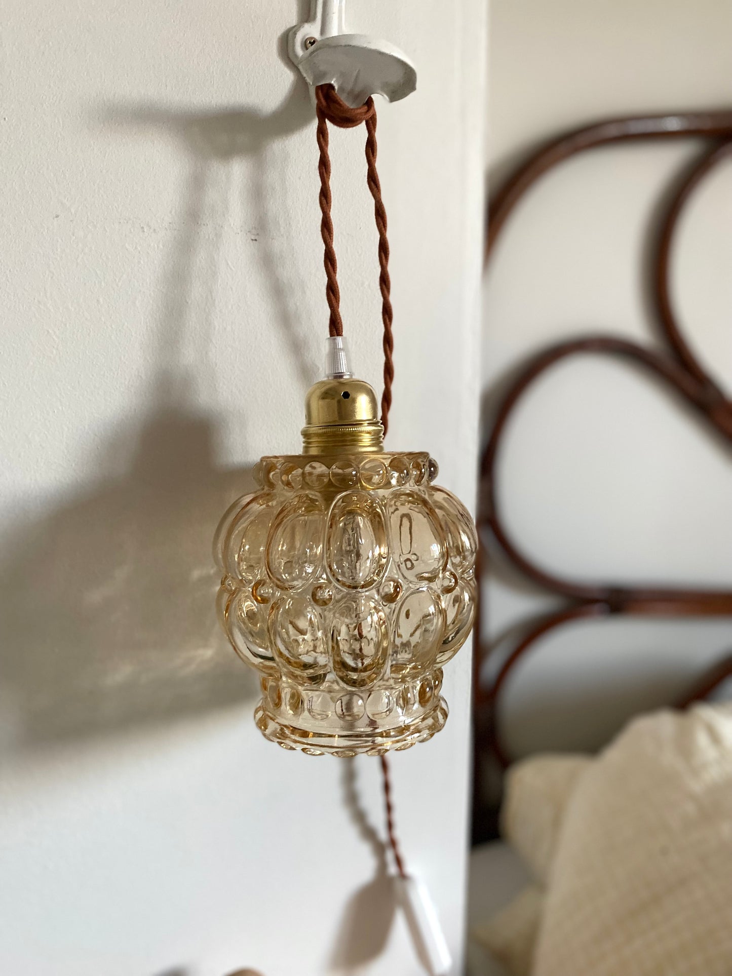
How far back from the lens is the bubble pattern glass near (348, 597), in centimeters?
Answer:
The bubble pattern glass near (348, 597) sits about 43.3 cm away.
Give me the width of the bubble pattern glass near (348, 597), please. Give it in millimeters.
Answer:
Looks like 134 mm.
